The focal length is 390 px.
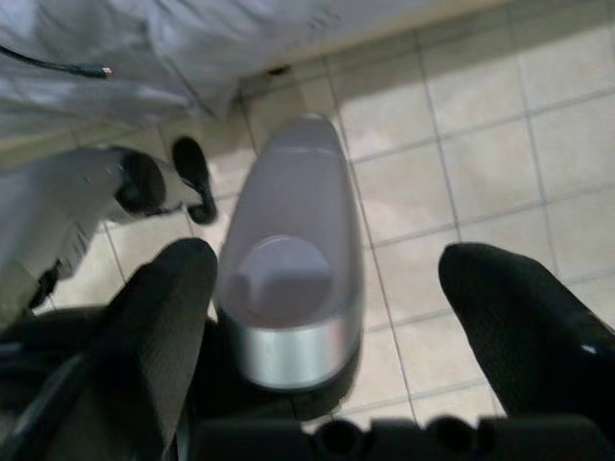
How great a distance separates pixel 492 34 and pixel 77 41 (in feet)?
2.194

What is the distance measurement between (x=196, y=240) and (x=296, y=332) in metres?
0.087

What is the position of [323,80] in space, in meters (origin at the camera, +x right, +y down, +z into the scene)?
(0.027, -0.266, 0.703)

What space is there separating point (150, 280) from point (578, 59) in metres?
0.887

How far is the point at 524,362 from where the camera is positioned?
0.236 feet

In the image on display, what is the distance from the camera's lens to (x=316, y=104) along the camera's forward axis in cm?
71.1

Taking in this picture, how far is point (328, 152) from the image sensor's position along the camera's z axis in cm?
27.2

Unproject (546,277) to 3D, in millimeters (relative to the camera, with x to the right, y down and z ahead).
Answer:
(48, 10, 78)

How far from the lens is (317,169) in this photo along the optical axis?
24.5cm

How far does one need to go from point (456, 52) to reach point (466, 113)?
111mm

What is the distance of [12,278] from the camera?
255 mm

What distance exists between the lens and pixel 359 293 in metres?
0.196

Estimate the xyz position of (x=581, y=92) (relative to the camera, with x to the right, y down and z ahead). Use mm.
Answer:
(510, -249, 717)

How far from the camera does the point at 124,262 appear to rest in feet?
2.507

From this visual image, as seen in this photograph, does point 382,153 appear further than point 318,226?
Yes

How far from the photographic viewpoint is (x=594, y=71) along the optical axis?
28.12 inches

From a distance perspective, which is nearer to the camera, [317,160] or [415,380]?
[317,160]

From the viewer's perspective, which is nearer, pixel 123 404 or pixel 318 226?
pixel 123 404

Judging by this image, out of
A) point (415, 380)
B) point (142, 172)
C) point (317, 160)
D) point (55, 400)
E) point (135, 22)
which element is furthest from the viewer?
point (415, 380)

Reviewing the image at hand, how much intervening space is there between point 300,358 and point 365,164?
59.7cm

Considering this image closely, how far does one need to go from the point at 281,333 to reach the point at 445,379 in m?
0.750

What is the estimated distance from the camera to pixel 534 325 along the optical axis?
6.9 cm

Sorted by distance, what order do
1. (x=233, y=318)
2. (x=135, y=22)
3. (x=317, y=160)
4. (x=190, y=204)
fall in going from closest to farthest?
1. (x=233, y=318)
2. (x=317, y=160)
3. (x=135, y=22)
4. (x=190, y=204)
